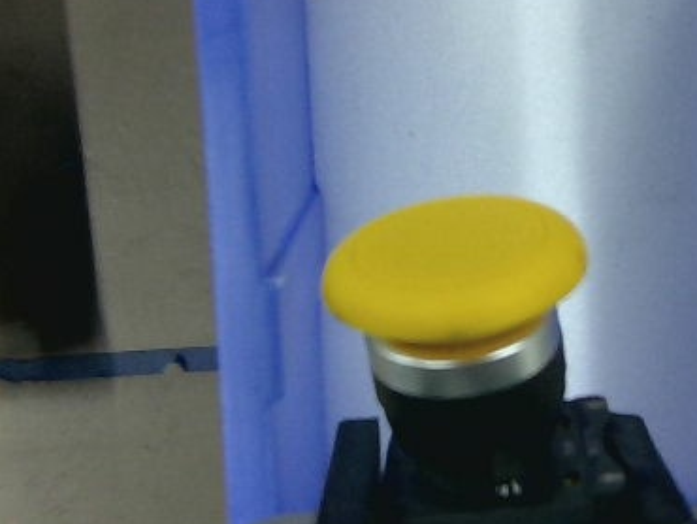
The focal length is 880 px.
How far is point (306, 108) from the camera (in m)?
0.287
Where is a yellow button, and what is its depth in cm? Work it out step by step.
Location: (447, 272)
Edges: (325, 294), (585, 250)
Size in pixels = sqrt((585 - 325)^2 + (294 - 250)^2) = 264 px
True size: about 4.3 cm
Depth = focal length * true size / size in pixels = 880 * 4.3 / 264 = 14.3 cm
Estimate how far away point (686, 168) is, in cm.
30.8
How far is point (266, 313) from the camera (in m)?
0.201
